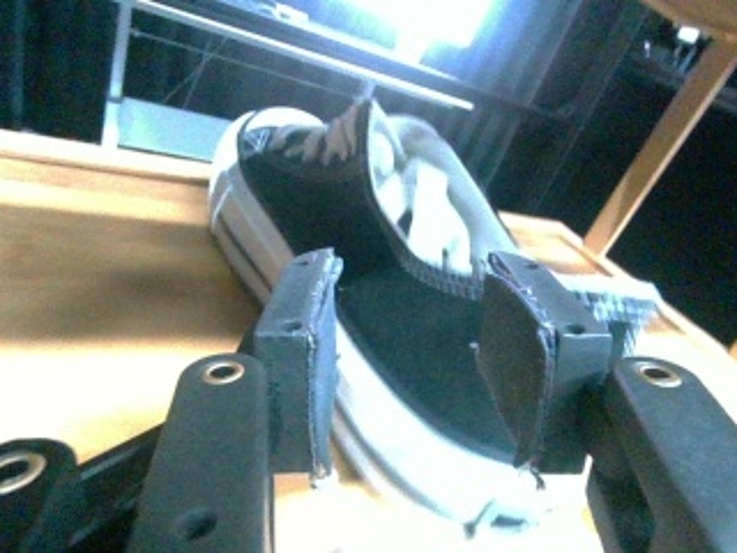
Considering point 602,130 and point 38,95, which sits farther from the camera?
point 38,95

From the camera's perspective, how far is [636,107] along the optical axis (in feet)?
4.235

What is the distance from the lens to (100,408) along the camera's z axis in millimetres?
134

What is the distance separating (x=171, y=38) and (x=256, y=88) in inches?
11.59

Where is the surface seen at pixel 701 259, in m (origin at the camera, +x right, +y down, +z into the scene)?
(0.766, -0.040, 1.150)

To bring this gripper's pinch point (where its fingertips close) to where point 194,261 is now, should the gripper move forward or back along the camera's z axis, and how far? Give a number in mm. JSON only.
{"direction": "forward", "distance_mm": 94}

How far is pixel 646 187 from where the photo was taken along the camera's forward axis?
1.247 feet

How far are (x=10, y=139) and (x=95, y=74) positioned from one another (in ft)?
4.661

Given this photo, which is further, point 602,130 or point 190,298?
point 602,130

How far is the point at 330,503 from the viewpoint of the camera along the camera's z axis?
127 mm

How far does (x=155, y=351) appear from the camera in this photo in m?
0.158

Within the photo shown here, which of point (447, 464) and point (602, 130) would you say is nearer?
point (447, 464)

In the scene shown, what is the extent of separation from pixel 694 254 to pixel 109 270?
1.300m

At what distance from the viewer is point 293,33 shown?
40.55 inches

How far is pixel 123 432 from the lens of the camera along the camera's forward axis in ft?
0.429

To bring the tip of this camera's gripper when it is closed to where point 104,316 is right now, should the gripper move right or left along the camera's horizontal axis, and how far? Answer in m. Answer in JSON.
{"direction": "left", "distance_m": 0.096}

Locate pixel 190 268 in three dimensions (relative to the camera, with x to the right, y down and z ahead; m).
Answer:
(-0.073, -0.003, 0.202)

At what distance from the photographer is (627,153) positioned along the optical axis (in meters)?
1.297

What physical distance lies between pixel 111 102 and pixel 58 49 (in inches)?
8.83

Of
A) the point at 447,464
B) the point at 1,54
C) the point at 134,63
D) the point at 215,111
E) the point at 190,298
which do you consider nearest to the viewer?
the point at 447,464

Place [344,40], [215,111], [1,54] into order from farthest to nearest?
[215,111], [1,54], [344,40]

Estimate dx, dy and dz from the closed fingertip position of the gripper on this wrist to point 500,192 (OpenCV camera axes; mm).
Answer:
(396, -264, 1416)

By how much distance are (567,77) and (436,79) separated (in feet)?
1.266

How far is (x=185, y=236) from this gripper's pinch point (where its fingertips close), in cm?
14.2

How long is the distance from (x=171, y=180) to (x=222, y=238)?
0.069 m

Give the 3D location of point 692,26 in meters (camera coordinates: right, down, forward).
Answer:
(0.225, -0.174, 0.346)

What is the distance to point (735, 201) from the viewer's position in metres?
1.100
